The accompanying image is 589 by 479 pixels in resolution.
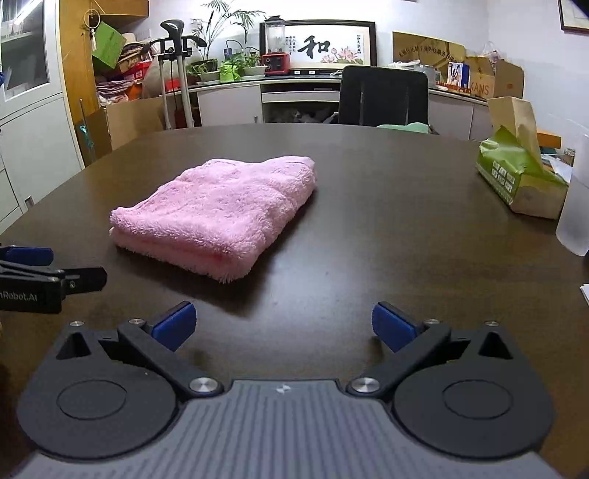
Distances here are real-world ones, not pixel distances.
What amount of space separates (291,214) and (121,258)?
0.169 meters

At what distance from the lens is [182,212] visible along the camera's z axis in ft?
0.778

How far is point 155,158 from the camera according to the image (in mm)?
469

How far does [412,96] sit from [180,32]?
4.359 feet

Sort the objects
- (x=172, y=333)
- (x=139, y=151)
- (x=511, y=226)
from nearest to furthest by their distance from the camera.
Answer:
1. (x=172, y=333)
2. (x=511, y=226)
3. (x=139, y=151)

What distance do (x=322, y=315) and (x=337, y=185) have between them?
193 mm

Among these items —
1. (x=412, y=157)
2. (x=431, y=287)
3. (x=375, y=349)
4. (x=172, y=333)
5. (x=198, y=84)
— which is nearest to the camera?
(x=172, y=333)

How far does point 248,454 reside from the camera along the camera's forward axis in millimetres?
39

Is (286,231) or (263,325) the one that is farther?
(286,231)

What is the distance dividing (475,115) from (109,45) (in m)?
2.674

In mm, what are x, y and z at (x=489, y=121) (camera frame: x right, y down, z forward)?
(1255, -753, 1235)

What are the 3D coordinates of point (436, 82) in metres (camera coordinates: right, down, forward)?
(1.013, -1.093, 1.433)

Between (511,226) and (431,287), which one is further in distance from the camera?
(511,226)

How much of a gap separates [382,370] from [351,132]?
546 millimetres

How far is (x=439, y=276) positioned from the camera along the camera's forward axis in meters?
0.192

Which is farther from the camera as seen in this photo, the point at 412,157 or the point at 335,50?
the point at 335,50

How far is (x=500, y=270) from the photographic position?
0.189 metres

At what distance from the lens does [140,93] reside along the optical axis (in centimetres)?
175.2

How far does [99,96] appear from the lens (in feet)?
4.869

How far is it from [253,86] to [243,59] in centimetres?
28.3

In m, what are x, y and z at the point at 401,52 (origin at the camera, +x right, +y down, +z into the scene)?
(0.856, -1.438, 1.575)

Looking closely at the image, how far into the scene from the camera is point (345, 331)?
16.1cm

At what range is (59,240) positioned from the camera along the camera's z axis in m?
0.261
